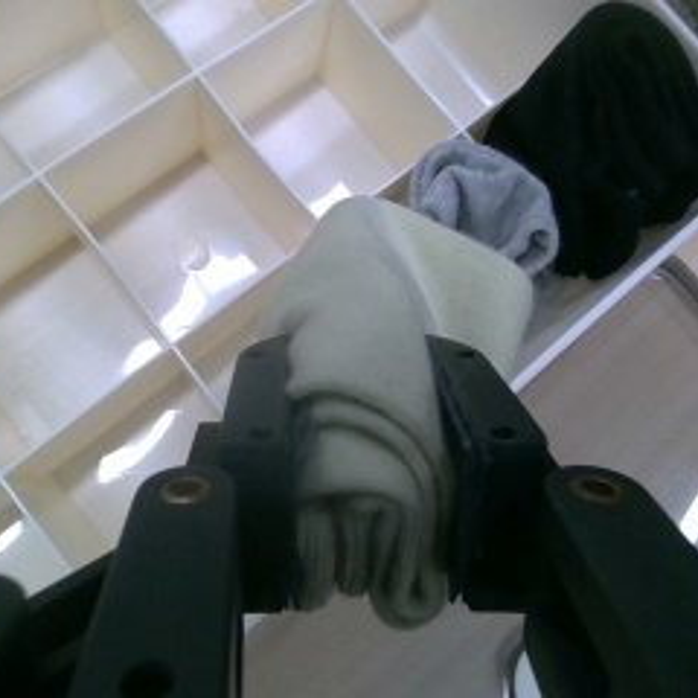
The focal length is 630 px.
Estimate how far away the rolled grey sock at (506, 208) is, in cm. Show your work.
True size ≈ 4.8 cm
Edge pixels: (422, 160), (560, 240)
Size in pixels = √((560 - 422)² + (240 - 160)²) = 160 px
Distance from the camera = focal length × true size / size in pixels = 630 × 4.8 / 160 = 18.9 cm
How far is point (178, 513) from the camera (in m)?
0.067
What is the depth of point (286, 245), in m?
0.229
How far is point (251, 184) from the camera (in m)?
0.214
